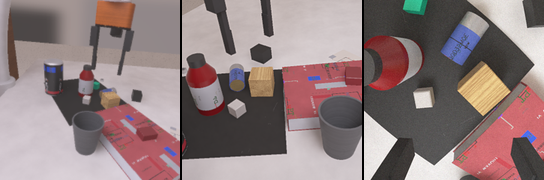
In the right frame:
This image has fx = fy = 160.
How far does the camera sit from the battery near (465, 37) (meters)?
0.18
What's the range from the camera to the book near (518, 121) (meters)?
0.21
Can you tell how far the cube near (482, 88) is from the camera (meters)?
0.18
Figure out whether point (482, 25) or the bottle near (384, 62) is nearer the camera.
bottle near (384, 62)
Can you tell how far the block near (539, 13) is from the camera (meters)?
0.17
What's the z-distance of point (372, 53) from the camera (meters)?
0.11
point (508, 111) further than 0.1 meters from cam
Reply YES or NO.
YES
